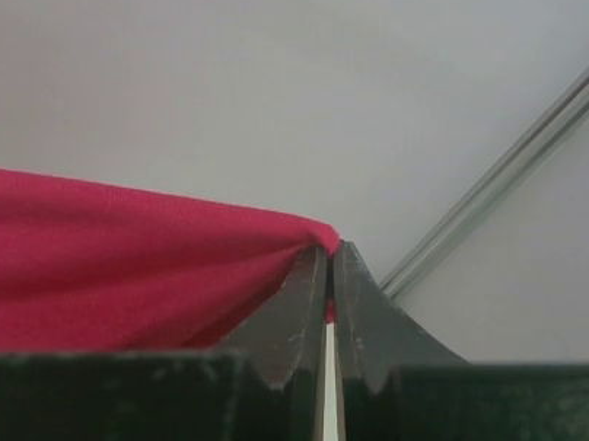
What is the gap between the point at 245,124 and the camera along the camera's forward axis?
2.219 ft

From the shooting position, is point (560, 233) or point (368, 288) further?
point (560, 233)

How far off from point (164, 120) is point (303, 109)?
0.163 metres

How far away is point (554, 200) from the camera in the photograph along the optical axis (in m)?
0.655

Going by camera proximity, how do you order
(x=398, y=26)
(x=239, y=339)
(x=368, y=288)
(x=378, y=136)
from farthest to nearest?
(x=378, y=136) > (x=398, y=26) > (x=368, y=288) > (x=239, y=339)

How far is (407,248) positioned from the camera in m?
0.863

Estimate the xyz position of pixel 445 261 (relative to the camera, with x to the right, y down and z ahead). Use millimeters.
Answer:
(220, 59, 820)

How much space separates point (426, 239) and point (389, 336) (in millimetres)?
779

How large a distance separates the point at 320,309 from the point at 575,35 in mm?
628

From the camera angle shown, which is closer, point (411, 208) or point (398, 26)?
point (398, 26)

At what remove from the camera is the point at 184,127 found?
676mm

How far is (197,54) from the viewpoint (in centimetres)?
60.4

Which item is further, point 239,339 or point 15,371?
point 239,339

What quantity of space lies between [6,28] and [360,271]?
0.586 m

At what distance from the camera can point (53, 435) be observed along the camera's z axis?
0.033 m

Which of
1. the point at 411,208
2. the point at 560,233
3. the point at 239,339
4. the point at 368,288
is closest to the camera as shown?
the point at 239,339

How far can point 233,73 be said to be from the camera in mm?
622

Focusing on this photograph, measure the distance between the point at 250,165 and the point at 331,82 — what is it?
0.158 metres

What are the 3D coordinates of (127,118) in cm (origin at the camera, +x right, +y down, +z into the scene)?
(-19.2, -11.9, 66.4)

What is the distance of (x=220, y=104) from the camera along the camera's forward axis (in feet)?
2.144

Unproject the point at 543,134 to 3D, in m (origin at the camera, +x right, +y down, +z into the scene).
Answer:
(0.310, -0.107, 0.683)

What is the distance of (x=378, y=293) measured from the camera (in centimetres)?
10.5

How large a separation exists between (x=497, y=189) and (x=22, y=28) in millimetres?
592
